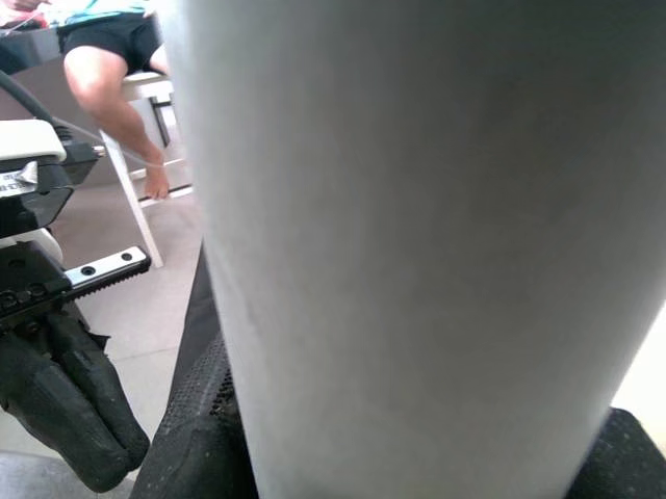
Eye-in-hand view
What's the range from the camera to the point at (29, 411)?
152 mm
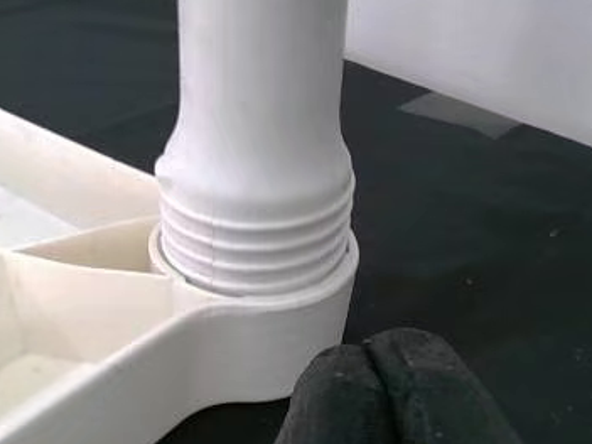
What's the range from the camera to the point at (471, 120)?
420 mm
